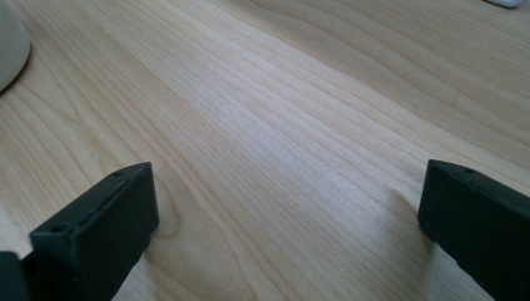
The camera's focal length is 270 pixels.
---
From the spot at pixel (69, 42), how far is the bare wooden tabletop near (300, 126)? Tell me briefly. Best guess: 12.2 centimeters.
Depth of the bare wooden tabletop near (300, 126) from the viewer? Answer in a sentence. I'd say 11.2 centimeters.
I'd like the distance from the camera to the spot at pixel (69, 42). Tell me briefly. 13.4 centimeters, roughly.
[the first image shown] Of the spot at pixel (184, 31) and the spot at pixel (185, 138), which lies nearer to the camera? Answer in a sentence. I'd say the spot at pixel (185, 138).
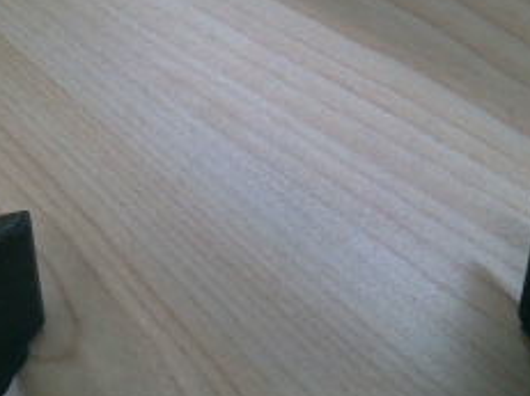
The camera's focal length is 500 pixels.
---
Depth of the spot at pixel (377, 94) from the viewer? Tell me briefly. 12.0 centimeters.
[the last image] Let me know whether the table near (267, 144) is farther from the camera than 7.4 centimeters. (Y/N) Y
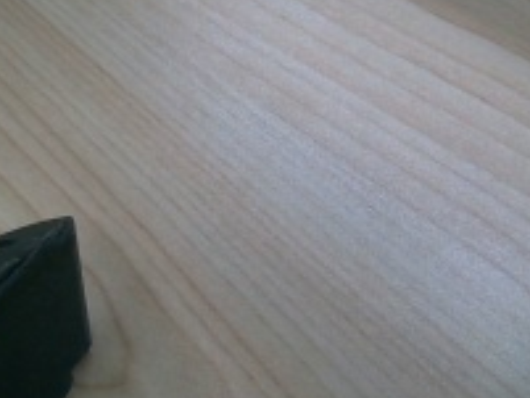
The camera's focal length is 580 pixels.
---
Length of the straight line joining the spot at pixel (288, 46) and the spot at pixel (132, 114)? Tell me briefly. ~3.6 centimeters
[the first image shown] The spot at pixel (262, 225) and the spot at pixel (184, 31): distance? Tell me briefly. Looks like 10.4 centimeters.
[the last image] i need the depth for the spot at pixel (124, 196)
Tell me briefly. Looks like 10.9 centimeters.
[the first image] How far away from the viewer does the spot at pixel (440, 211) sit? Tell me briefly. About 7.5 centimeters from the camera.
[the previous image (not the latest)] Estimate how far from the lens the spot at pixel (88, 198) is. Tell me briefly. Somewhere near 10.4 centimeters.
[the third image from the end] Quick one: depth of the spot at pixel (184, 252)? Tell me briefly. Around 9.0 centimeters.
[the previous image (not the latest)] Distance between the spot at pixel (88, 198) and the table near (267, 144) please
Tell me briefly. Somewhere around 4.1 centimeters.
